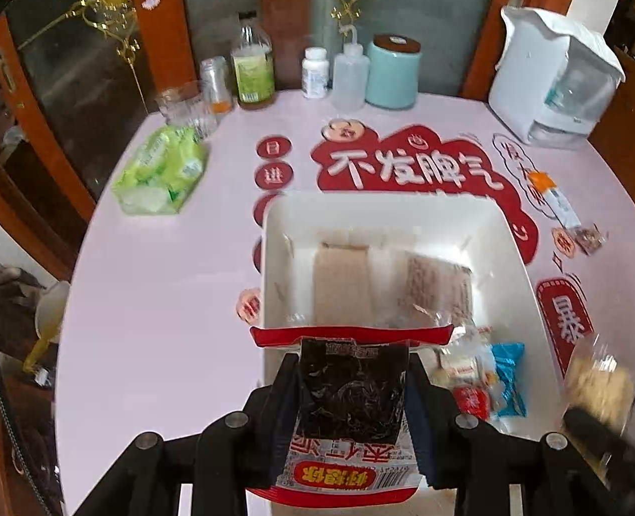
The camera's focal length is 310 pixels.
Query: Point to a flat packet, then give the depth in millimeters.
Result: (x=352, y=389), 99 millimeters
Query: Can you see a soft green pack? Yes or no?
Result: Yes.
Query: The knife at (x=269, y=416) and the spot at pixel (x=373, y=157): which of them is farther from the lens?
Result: There isn't a knife in this view.
